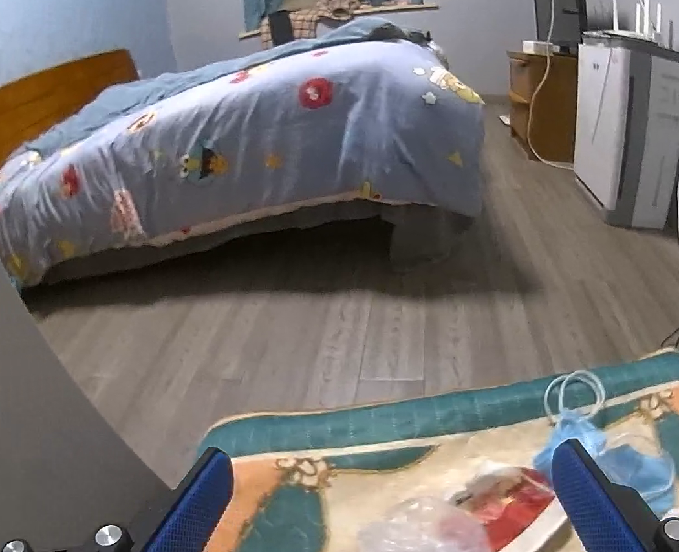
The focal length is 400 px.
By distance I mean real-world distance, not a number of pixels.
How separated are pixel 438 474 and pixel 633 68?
1.13 metres

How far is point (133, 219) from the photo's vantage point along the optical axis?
1.02 metres

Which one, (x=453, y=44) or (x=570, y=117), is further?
(x=453, y=44)

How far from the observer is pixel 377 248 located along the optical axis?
108.2 centimetres

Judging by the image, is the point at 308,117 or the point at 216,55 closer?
the point at 308,117

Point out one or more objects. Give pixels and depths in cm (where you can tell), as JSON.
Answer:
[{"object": "wooden floor", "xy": [328, 330], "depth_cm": 83.2}, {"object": "blue quilt", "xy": [240, 155], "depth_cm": 89.6}, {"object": "patterned mat", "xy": [289, 530], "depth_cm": 26.4}, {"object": "wooden cabinet", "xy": [542, 98], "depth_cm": 141.4}, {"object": "clear plastic bag", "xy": [427, 551]}, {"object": "white appliance", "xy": [633, 129], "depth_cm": 85.0}]

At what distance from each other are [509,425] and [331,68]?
2.640 feet

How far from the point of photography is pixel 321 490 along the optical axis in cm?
28.7

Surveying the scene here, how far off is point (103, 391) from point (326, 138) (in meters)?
0.77

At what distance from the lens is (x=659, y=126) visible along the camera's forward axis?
0.81 meters

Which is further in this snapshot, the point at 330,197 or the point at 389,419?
the point at 330,197

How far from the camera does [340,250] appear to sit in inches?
43.48

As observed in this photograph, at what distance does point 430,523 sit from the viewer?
19.8 centimetres

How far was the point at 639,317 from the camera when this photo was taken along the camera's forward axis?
2.239 ft

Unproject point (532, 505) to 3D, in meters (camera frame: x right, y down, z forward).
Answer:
(0.135, 0.160, 0.223)

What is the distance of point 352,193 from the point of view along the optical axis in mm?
854

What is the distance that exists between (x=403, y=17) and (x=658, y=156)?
2580 mm

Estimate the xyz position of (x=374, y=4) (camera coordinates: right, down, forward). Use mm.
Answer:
(193, -2319, 2802)
